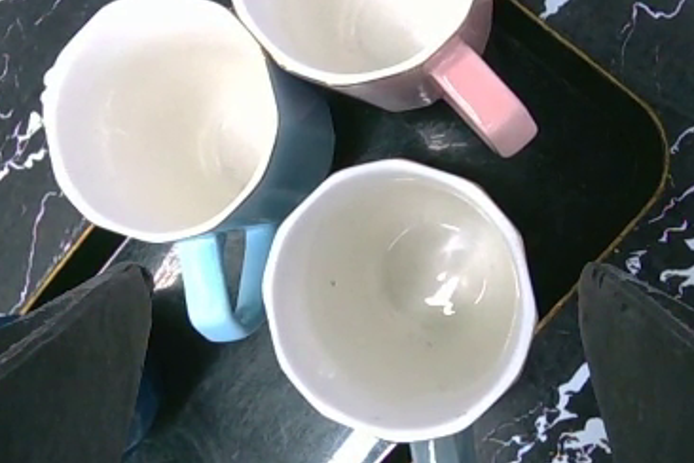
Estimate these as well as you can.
If an object sitting exactly at the photo's centre swapped places with the handle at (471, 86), which way would the handle move, right or left? -> left
Is a small leftward camera yaw a good way to centre the handle? -> no
